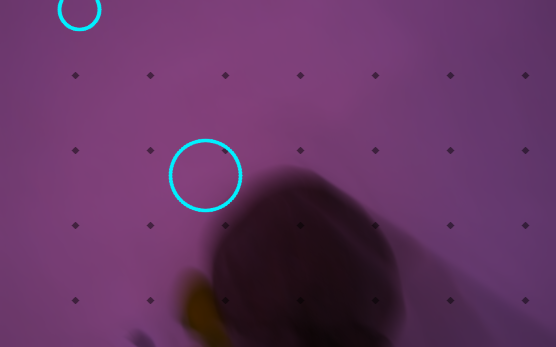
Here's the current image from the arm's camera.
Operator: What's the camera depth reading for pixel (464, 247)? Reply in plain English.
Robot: From the lens, pixel (464, 247) is about 0.107 metres away.
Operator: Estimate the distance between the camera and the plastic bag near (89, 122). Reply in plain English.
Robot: The distance from the camera to the plastic bag near (89, 122) is 0.172 metres.
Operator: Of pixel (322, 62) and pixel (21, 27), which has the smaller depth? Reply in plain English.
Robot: Of pixel (21, 27) and pixel (322, 62), the one nearer the lens is pixel (322, 62).
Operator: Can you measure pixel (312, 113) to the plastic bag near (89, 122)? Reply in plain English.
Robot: A straight line from pixel (312, 113) to the plastic bag near (89, 122) would be 0.142 metres long.
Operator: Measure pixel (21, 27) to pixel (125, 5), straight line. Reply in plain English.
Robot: The direct distance between pixel (21, 27) and pixel (125, 5) works out to 0.103 metres.
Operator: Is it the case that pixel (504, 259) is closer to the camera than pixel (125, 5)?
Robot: yep
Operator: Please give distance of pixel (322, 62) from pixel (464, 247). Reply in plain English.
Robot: As the crow flies, pixel (322, 62) to pixel (464, 247) is 0.099 metres.
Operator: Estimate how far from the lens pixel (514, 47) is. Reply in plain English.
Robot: Pixel (514, 47) appears at a camera distance of 0.123 metres.
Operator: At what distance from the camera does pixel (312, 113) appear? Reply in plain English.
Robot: The distance between the camera and pixel (312, 113) comes out to 0.137 metres.
